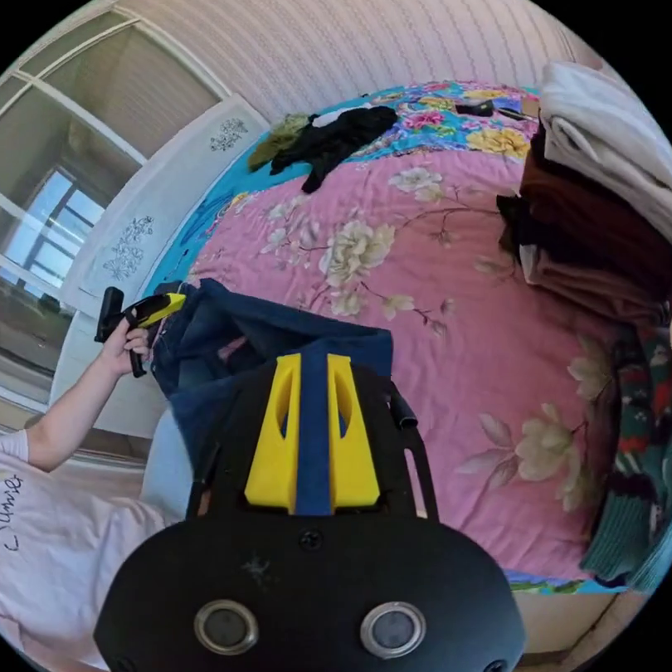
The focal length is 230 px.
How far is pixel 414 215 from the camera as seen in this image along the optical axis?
16.25 inches

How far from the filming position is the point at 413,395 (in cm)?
28.4

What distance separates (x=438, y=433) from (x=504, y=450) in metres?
0.085

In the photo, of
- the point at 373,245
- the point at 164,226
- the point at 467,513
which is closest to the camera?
the point at 467,513

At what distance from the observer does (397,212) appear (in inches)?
17.10

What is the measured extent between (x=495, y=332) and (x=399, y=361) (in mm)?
138

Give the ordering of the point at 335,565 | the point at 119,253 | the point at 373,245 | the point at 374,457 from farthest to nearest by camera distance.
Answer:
the point at 119,253, the point at 373,245, the point at 374,457, the point at 335,565

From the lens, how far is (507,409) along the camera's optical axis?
22.8 centimetres

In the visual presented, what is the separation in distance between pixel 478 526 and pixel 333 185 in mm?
763

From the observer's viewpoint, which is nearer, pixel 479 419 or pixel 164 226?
pixel 479 419

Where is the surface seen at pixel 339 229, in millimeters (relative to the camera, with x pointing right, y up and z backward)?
(11, 238, -493)

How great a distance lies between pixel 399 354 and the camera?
0.315 metres

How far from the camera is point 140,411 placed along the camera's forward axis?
1.119 meters

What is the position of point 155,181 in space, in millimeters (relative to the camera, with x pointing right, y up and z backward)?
(-980, 911, -900)

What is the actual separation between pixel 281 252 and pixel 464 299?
0.431 meters

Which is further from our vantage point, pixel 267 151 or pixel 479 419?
pixel 267 151

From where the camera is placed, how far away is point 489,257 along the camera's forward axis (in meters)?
0.317

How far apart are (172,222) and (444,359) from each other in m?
1.489

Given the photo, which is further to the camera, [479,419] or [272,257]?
[272,257]

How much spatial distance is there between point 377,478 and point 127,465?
1917 mm

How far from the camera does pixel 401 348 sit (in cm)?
31.7

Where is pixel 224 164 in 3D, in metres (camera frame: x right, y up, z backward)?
(-0.693, 1.147, -1.190)

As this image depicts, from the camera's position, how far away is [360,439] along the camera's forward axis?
73 millimetres
